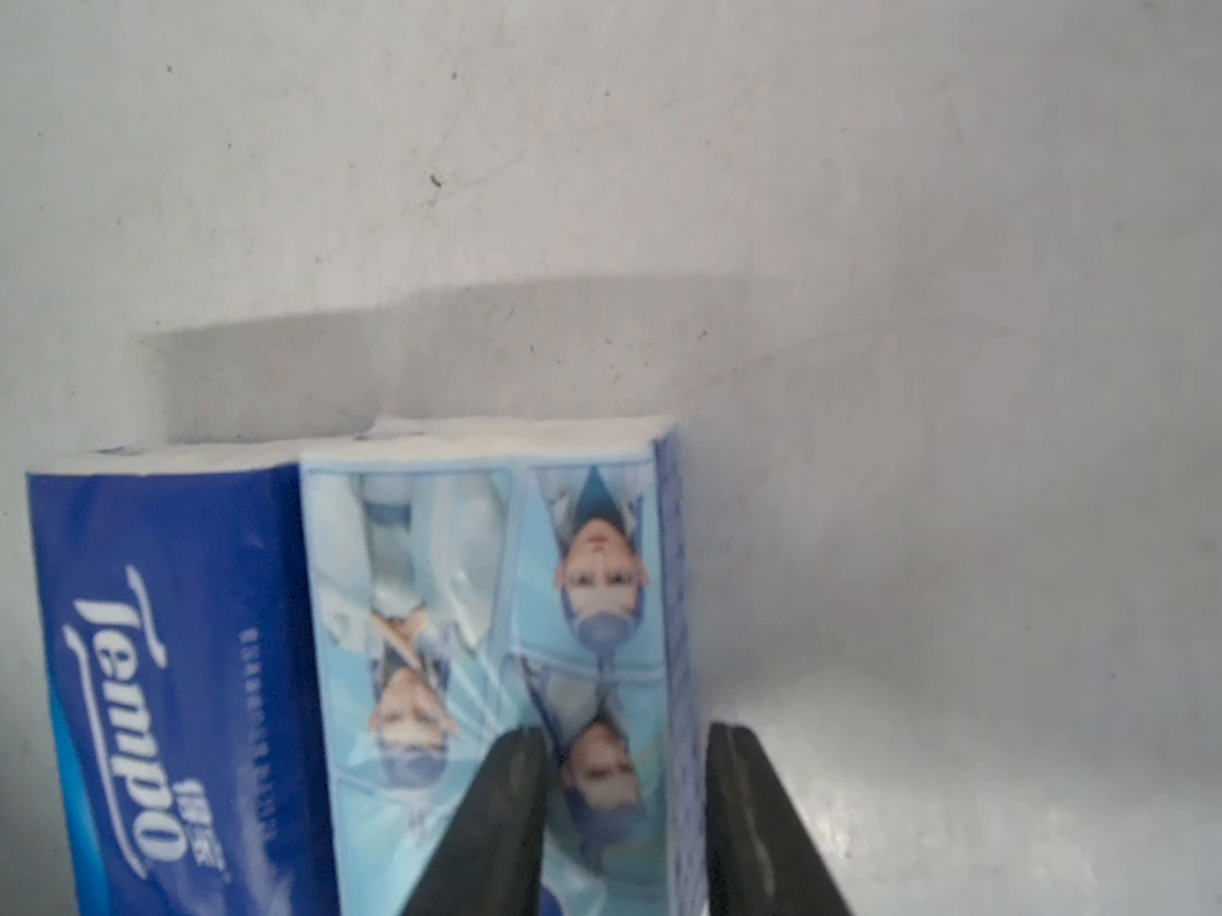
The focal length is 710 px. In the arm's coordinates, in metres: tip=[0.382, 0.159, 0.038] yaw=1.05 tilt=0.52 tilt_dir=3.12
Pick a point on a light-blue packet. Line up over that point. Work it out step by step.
Light-blue packet: pixel (494, 536)
Going straight down, the gripper lands at: (627, 767)
Offset right in the image ≈ -0.016 m
Offset up in the image ≈ 0.029 m
Image right, in the arm's axes = (cos(yaw), sin(yaw)) = (cos(1.05), sin(1.05)) = (0.498, 0.867)
Image up, in the arm's axes = (-sin(yaw), cos(yaw)) = (-0.867, 0.498)
Move = offset right × image right + offset up × image up = -0.016 × (0.498, 0.867) + 0.029 × (-0.867, 0.498) = (-0.033, 0.001) m
New position = tip + move = (0.382, 0.159) + (-0.033, 0.001) = (0.349, 0.160) m
Length of the move = √((-0.033)² + 0.001²) = 0.033 m
Lined up before the move (within 0.02 m)? 0.033 ≥ 0.02, so no
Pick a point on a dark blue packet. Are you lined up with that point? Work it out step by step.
Dark blue packet: pixel (169, 550)
Going straight down, the gripper lands at: (627, 767)
Offset right in the image ≈ -0.068 m
Offset up in the image ≈ 0.023 m
Image right, in the arm's axes = (cos(yaw), sin(yaw)) = (cos(1.05), sin(1.05)) = (0.498, 0.867)
Image up, in the arm's axes = (-sin(yaw), cos(yaw)) = (-0.867, 0.498)
Move = offset right × image right + offset up × image up = -0.068 × (0.498, 0.867) + 0.023 × (-0.867, 0.498) = (-0.054, -0.048) m
New position = tip + move = (0.382, 0.159) + (-0.054, -0.048) = (0.328, 0.111) m
Length of the move = √((-0.054)² + (-0.048)²) = 0.072 m
Lined up (within 0.02 m)? 0.072 ≥ 0.02, so no
